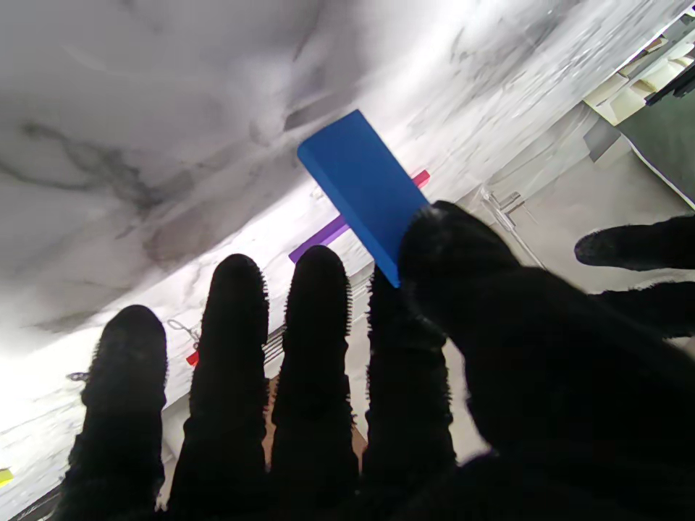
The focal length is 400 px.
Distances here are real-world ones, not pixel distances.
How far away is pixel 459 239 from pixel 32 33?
0.067m

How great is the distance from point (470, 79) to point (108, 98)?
0.163 metres

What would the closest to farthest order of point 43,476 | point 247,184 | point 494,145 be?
point 247,184 → point 43,476 → point 494,145

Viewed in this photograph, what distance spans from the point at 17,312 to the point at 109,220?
0.035m

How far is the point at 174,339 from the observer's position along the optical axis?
8.59 inches

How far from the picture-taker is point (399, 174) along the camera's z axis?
101 mm

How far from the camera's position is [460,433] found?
2.333ft

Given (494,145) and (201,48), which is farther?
(494,145)

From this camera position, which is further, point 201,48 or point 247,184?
point 247,184

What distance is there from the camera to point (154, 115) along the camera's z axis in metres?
0.067

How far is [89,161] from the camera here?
0.211ft

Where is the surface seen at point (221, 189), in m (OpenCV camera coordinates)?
(-0.035, -0.020, 0.107)

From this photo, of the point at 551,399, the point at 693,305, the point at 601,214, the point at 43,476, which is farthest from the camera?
the point at 601,214

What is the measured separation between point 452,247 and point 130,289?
101mm

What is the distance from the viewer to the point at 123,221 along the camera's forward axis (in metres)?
0.087

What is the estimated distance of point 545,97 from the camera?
1.291 feet

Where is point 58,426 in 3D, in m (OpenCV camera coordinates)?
(-0.168, 0.097, 0.211)

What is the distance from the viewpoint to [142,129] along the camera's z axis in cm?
6.7

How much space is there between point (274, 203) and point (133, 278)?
55mm

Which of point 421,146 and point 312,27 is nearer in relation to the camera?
point 312,27

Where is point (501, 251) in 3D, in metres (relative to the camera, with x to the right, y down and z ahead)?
(0.025, -0.001, 0.069)

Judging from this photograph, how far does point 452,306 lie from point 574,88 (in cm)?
53.6

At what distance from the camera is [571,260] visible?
36.02 inches
